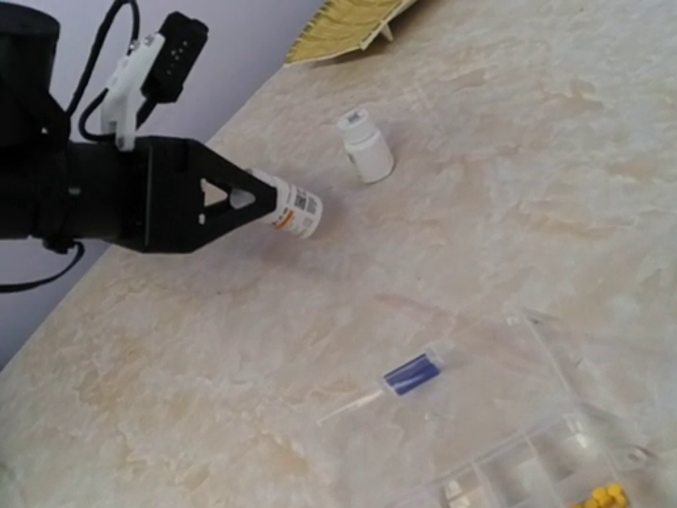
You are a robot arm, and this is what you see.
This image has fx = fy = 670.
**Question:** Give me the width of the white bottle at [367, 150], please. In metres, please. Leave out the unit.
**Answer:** 0.028

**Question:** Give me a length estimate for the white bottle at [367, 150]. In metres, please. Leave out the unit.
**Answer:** 0.054

